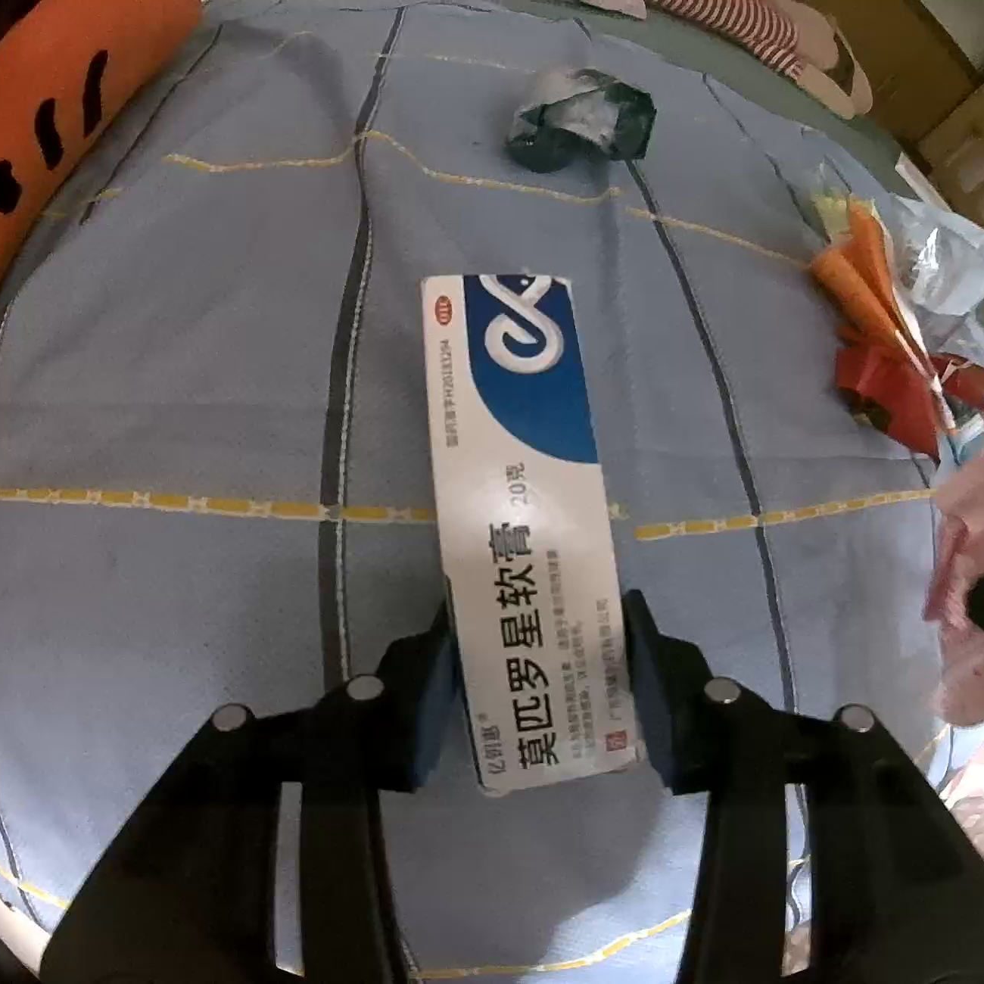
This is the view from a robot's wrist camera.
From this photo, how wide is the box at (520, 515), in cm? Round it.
4 cm
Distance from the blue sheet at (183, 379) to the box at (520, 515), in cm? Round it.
12 cm
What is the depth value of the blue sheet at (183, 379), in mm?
114 mm
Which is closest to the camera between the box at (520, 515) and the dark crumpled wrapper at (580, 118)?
The box
